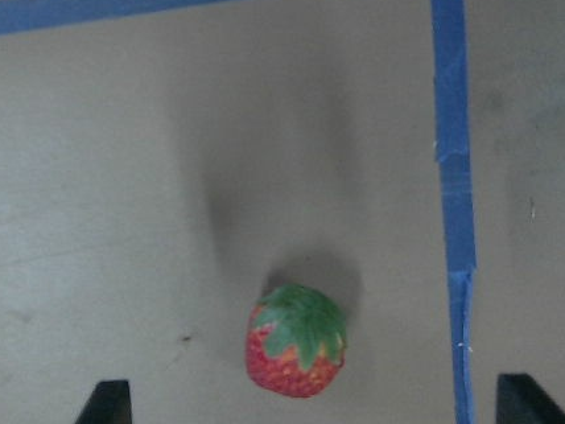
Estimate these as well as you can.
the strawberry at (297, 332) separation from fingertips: 19 millimetres
